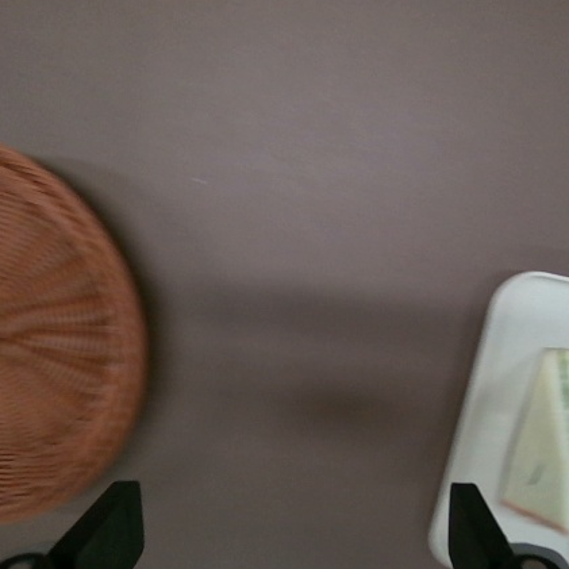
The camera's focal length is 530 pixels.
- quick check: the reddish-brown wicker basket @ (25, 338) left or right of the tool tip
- Left.
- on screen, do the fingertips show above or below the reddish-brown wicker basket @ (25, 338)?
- Below.
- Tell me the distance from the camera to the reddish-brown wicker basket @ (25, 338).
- 413 mm.
